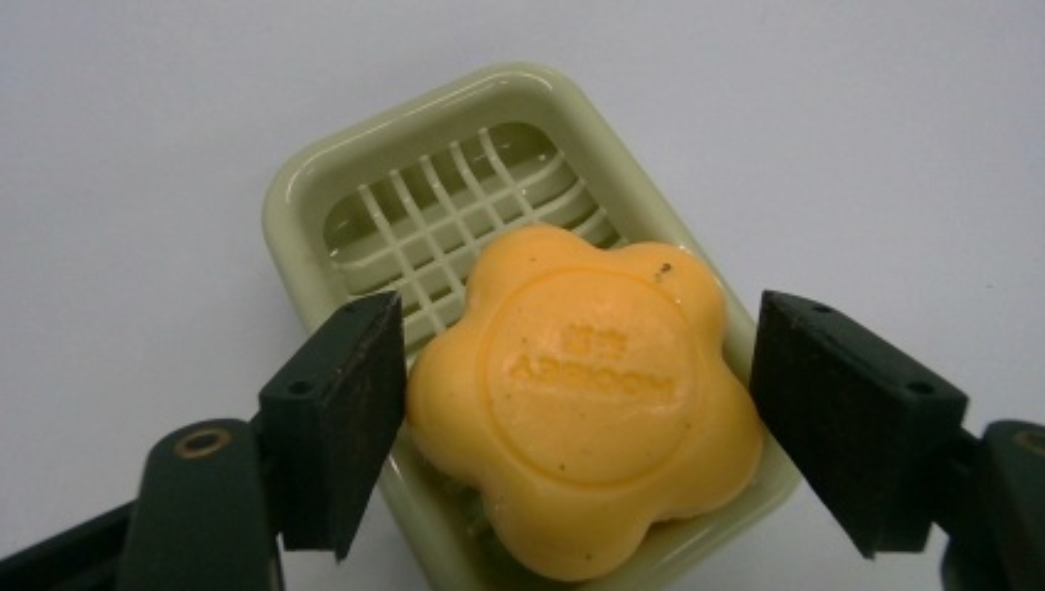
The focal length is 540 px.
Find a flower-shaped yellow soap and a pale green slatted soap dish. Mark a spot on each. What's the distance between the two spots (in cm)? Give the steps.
Flower-shaped yellow soap: pixel (582, 410), depth ≈ 8.9 cm
Pale green slatted soap dish: pixel (494, 156), depth ≈ 14.8 cm
Offset in the image plane ≈ 6.0 cm
Depth offset = 14.8 − 8.9 = 5.9 cm
Distance = √(offset in the image plane² + depth offset²) = √(6.0² + 5.9²) = 8.4 cm
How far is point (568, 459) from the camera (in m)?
0.087
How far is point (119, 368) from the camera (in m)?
0.141
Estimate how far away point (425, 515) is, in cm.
10.3
